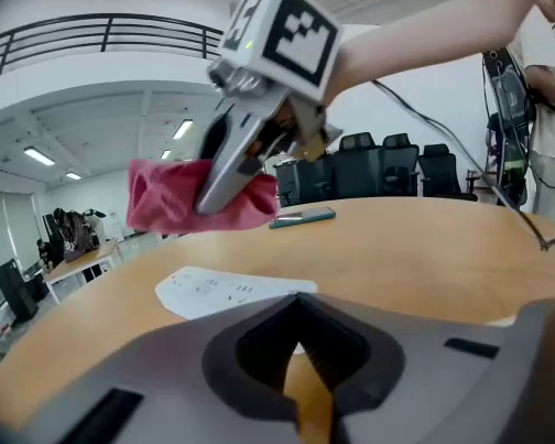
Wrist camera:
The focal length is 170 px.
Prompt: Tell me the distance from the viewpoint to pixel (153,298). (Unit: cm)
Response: 20 cm

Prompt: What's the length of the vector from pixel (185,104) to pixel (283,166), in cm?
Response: 243 cm

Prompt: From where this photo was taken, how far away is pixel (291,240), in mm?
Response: 314 mm

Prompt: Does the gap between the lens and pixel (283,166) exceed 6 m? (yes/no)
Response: No

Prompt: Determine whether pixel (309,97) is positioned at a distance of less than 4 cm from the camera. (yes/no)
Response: No

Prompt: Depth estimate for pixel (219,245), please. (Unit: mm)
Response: 360 mm

